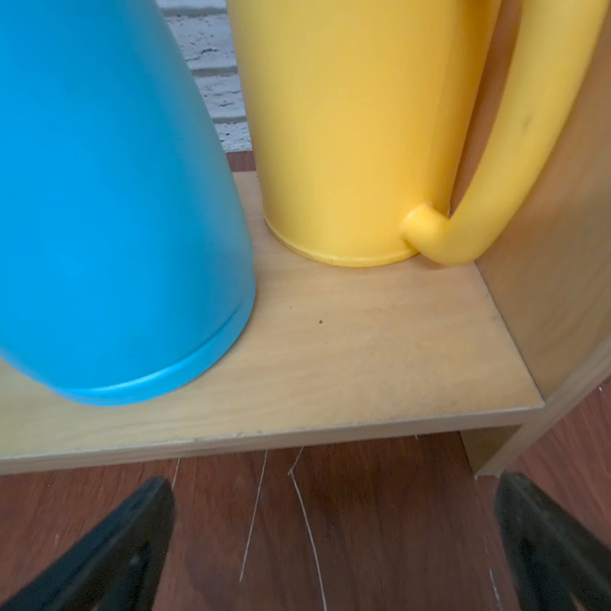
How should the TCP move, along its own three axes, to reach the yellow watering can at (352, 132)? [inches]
0.2in right, 3.3in up and 2.5in forward.
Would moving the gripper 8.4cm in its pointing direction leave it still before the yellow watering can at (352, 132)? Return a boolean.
False
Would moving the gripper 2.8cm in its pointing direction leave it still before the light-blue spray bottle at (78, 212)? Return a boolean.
False
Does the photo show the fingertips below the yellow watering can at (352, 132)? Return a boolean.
True.
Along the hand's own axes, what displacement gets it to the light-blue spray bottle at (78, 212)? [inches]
2.3in left, 2.8in up and 0.5in forward.
